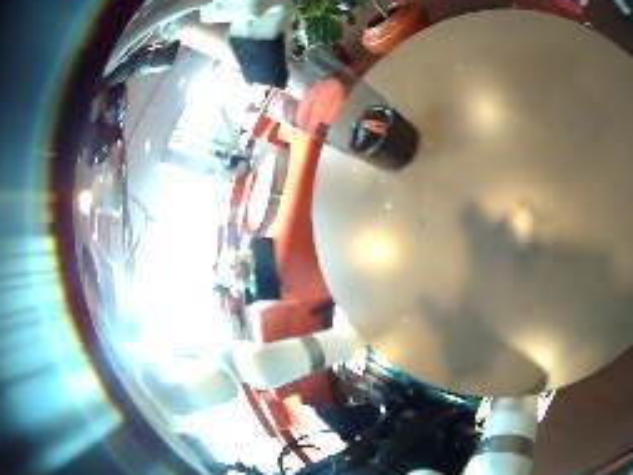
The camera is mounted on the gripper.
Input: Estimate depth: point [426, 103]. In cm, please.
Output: 28.2 cm
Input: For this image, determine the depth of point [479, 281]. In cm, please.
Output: 19.7 cm
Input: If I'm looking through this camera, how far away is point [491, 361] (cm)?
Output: 16.9 cm
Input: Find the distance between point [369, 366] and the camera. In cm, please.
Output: 48.8 cm
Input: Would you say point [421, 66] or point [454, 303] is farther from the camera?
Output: point [421, 66]
